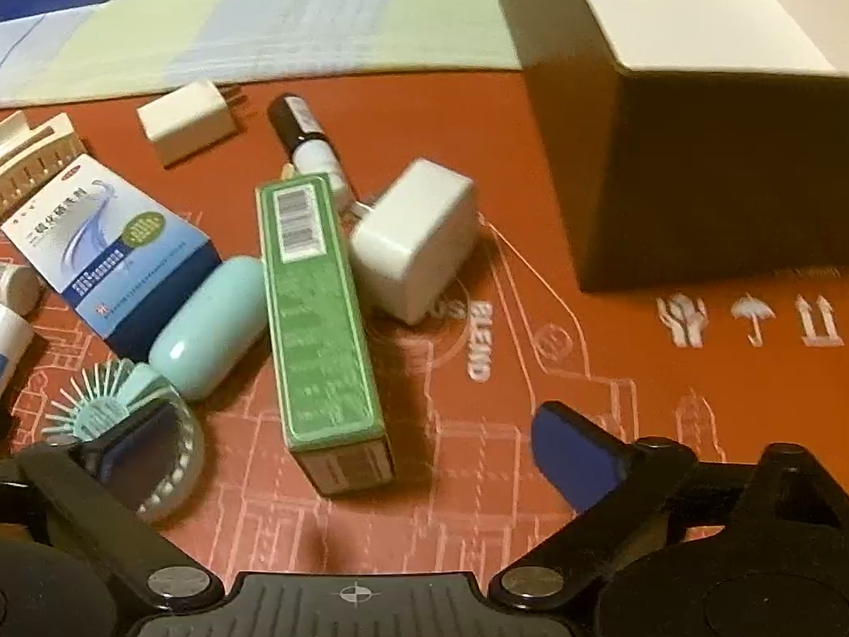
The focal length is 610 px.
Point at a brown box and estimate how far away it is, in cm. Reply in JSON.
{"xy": [760, 174], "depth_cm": 18.4}
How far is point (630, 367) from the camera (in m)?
0.23
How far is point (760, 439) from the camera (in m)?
0.20
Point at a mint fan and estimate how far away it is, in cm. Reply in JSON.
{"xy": [97, 403], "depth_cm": 21.6}
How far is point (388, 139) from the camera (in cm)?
33.4
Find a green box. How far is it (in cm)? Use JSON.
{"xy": [321, 323], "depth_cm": 19.8}
